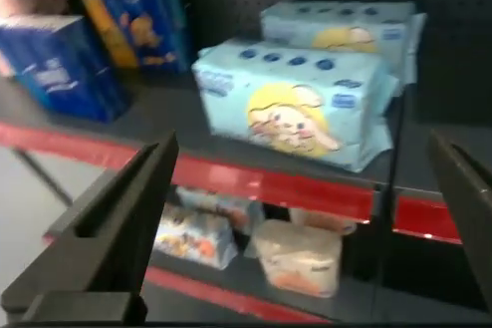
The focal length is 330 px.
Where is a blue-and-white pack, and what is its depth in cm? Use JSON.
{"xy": [296, 100], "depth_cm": 32.7}
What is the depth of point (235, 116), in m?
0.386
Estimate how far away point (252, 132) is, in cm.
38.6
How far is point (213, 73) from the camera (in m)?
0.368
